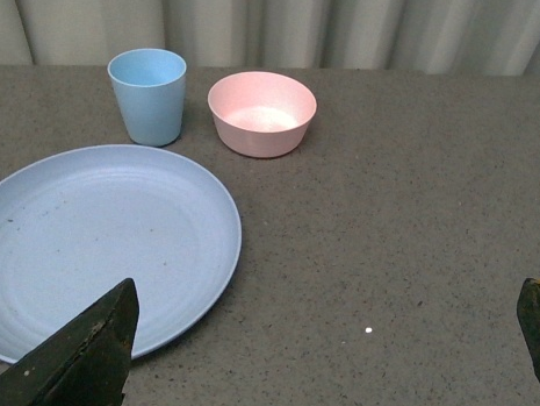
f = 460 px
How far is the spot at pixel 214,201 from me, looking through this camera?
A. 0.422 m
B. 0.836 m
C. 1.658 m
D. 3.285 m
A
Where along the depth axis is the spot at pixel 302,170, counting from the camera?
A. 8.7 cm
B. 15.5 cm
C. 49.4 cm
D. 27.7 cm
C
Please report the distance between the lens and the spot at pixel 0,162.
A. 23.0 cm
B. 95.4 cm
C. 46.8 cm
C
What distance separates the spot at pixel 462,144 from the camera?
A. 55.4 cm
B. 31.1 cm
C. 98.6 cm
A
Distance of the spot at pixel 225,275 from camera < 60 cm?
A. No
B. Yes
B
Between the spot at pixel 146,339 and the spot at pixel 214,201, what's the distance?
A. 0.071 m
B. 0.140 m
B
